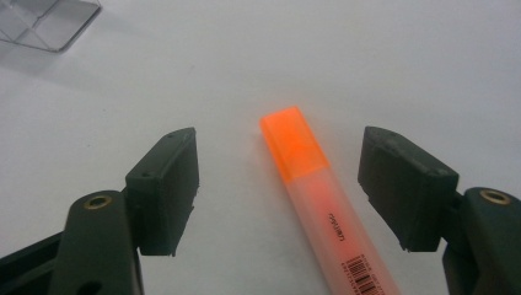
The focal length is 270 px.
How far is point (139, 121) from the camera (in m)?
0.167
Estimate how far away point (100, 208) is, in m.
0.065
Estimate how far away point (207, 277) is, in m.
0.124
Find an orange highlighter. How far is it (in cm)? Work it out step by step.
Pixel: (313, 189)
Endpoints: (300, 222), (347, 197)
Size in the image = √((347 − 300)² + (222 − 197)²) = 53 px
Actual size ≈ 2.5 cm
Distance = focal length × actual size ÷ size in the image = 270 × 2.5 ÷ 53 = 12.7 cm
